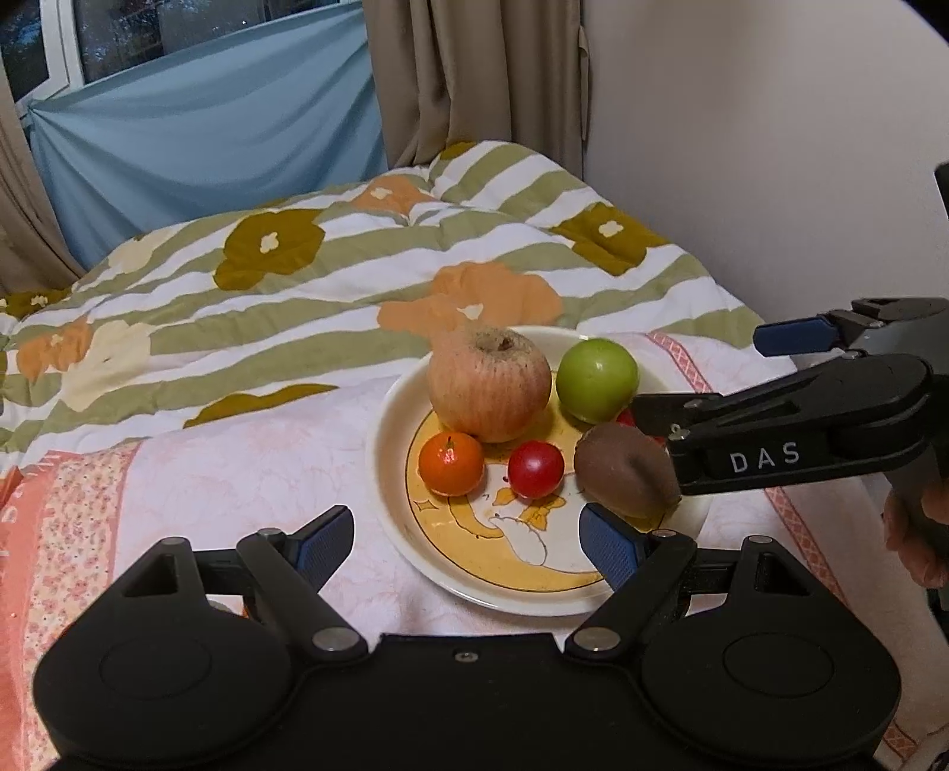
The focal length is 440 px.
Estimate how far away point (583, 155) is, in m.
1.234
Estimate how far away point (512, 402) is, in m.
0.236
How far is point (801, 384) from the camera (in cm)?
11.0
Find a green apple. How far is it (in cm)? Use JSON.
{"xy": [598, 376], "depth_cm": 25.7}
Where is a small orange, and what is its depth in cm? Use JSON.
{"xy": [452, 456], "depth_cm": 24.0}
